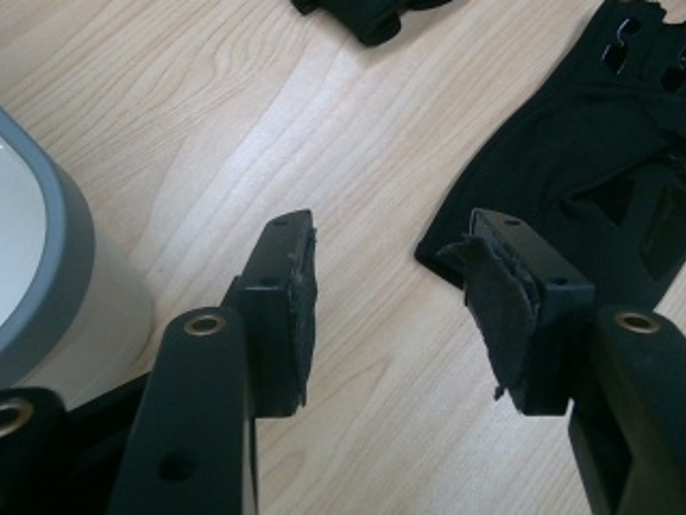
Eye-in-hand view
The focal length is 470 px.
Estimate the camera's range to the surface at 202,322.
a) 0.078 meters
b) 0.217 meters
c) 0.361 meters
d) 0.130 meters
a
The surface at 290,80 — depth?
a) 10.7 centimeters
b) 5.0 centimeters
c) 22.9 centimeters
c
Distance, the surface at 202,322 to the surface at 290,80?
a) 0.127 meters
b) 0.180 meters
b
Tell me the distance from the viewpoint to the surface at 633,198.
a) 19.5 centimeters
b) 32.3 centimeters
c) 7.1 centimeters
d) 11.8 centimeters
a
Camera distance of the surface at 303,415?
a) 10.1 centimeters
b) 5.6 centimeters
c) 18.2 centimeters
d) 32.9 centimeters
c
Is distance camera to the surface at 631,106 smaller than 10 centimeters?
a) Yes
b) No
b
